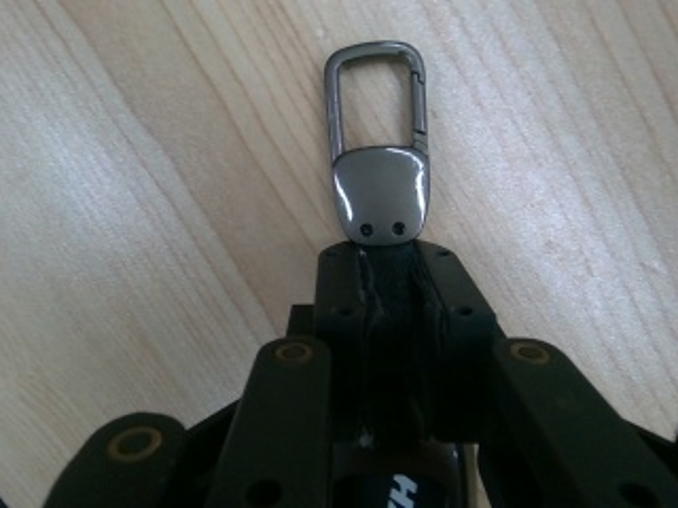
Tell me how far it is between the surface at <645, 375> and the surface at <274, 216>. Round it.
About 4 inches.
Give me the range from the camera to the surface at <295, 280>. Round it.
About 4 inches.
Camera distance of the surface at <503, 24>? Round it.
About 4 inches.
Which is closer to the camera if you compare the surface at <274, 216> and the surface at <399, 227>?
The surface at <399, 227>.
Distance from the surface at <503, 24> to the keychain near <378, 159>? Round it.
About 2 inches.
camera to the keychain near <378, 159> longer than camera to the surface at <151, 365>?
No.
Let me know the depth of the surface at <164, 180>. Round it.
About 4 inches.
